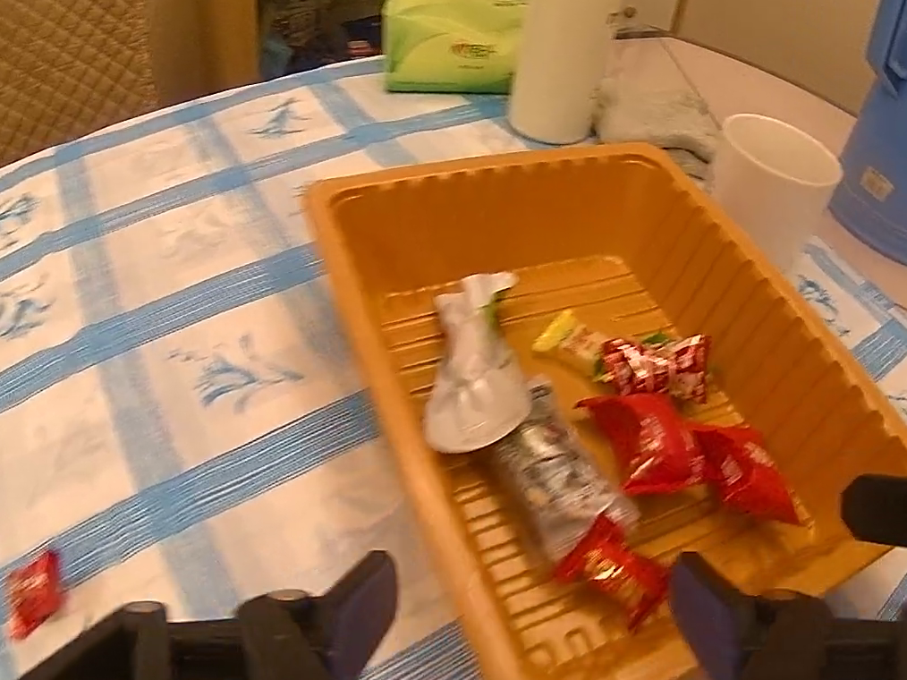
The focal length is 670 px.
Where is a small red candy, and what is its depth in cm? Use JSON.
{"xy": [610, 570], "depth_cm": 25.7}
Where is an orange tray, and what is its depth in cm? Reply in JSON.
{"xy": [740, 257], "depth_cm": 33.3}
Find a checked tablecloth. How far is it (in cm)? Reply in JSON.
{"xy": [106, 337], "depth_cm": 30.9}
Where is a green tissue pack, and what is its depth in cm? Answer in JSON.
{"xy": [455, 42], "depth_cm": 48.3}
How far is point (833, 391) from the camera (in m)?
0.294
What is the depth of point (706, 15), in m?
1.183
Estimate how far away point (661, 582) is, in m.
0.256
